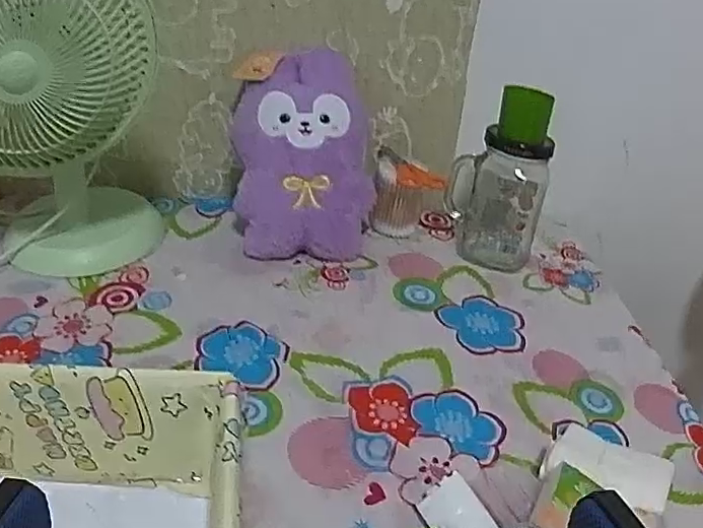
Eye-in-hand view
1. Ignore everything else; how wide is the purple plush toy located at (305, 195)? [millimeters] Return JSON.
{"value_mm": 122}
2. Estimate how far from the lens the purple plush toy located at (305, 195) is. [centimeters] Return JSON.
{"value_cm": 59.0}
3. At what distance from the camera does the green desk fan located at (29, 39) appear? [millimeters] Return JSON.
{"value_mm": 402}
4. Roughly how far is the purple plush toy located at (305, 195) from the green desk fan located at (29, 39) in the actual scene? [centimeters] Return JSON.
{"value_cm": 29.3}
